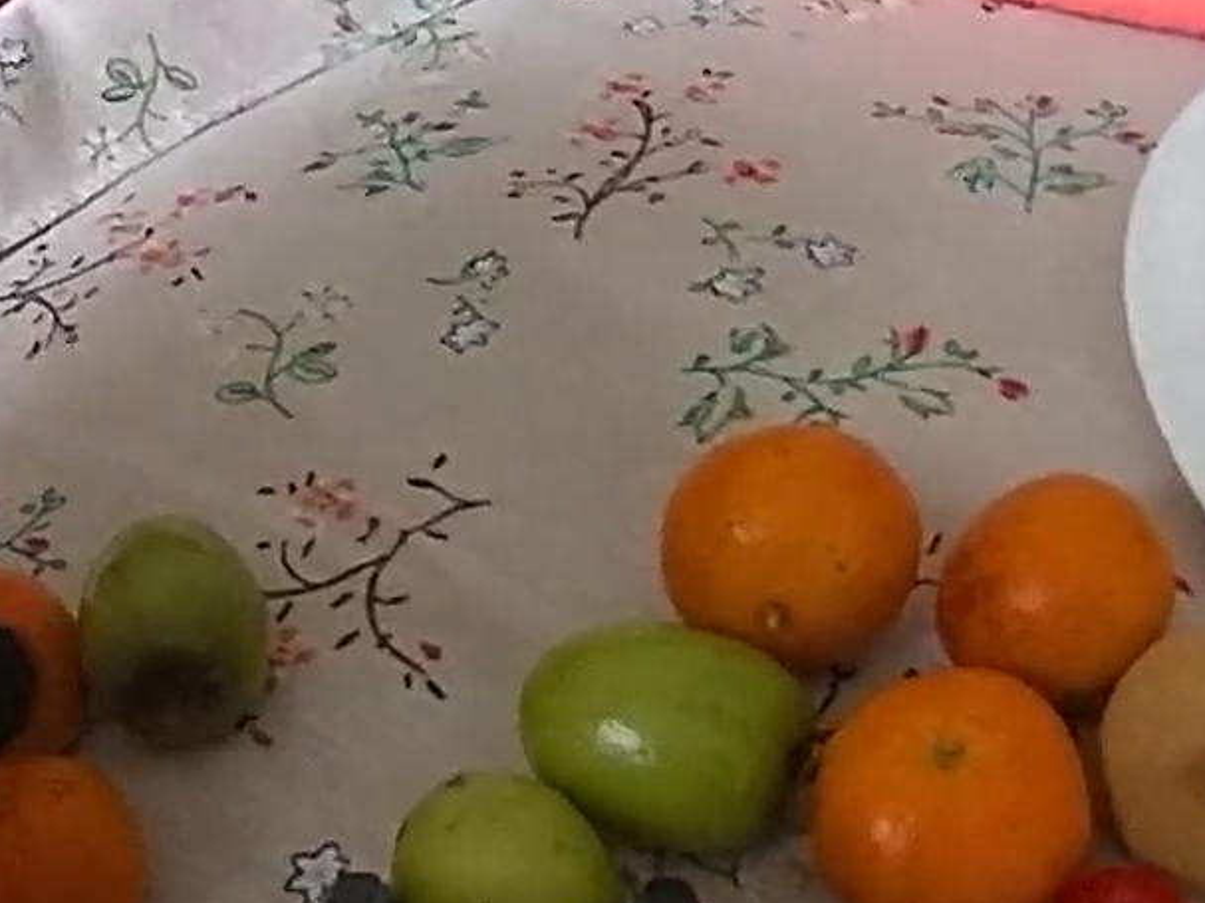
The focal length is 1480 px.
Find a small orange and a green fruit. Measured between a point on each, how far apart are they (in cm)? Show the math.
Small orange: at (947, 802), depth ~ 15.4 cm
Green fruit: at (673, 731), depth ~ 16.9 cm
Difference in the image plane ~ 2.9 cm
Depth difference = 16.9 - 15.4 = 1.5 cm
Total distance = sqrt(difference in the image plane**2 + depth difference**2) = sqrt(2.9**2 + 1.5**2) = 3.3 cm
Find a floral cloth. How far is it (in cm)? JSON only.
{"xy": [398, 201], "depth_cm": 29.0}
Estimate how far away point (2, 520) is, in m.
0.254
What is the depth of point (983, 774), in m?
0.154
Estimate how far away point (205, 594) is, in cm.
20.3
